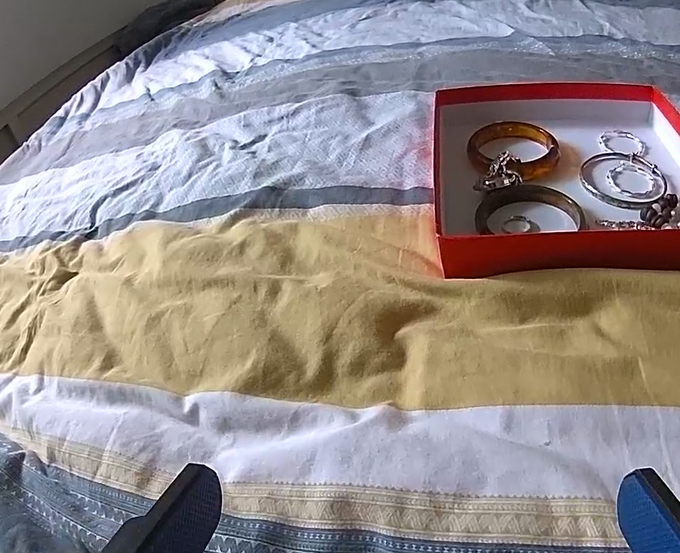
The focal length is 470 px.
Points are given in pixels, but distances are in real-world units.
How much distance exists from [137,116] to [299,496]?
759 millimetres

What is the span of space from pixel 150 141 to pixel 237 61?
1.030ft

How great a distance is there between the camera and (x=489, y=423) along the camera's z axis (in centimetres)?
19.8

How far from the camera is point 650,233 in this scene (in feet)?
0.71

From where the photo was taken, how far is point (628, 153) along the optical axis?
0.32 metres

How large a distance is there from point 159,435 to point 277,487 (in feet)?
0.29

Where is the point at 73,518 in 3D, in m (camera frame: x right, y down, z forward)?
(-0.160, 0.128, 0.209)

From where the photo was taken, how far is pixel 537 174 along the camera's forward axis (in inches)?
12.74

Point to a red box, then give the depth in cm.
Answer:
(596, 255), 23.3 cm

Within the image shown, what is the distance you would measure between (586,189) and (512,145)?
0.275ft

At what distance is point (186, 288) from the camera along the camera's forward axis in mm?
325

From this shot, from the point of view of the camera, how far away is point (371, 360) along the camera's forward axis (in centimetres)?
24.9

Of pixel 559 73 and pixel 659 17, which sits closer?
pixel 559 73

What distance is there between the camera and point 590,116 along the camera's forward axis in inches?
14.33

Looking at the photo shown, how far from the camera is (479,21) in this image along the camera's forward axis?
695 mm

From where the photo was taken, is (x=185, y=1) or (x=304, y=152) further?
(x=185, y=1)

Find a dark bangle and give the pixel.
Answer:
[529,209]

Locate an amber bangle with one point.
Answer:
(514, 149)

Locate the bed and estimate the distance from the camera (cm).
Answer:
(334, 334), 26.1 cm

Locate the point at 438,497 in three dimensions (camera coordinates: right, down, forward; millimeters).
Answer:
(38, 89, 171)
